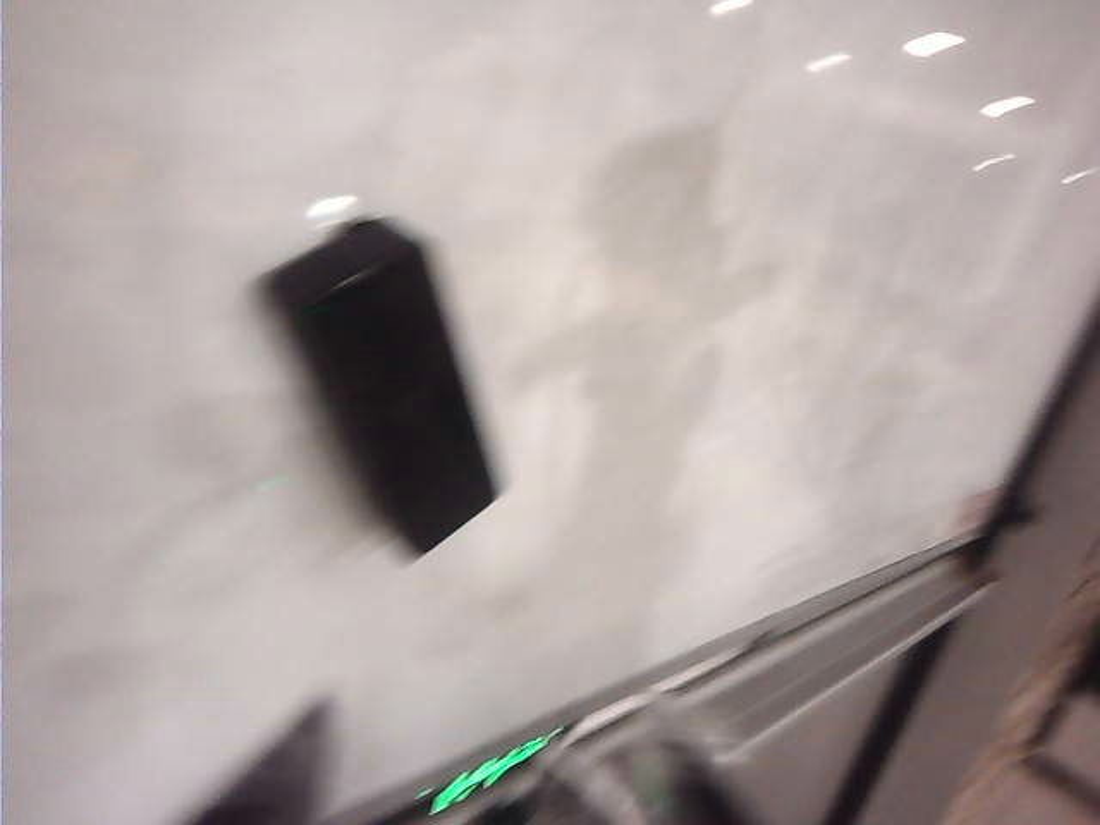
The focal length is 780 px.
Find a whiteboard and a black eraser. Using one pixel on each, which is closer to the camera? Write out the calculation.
Whiteboard: pixel (739, 344), depth ≈ 44.3 cm
Black eraser: pixel (382, 382), depth ≈ 25.4 cm
Comparison: 25.4 < 44.3
Closer to the camera: black eraser
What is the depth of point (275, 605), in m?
0.309
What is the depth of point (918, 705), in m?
1.060
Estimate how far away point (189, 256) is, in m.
0.231
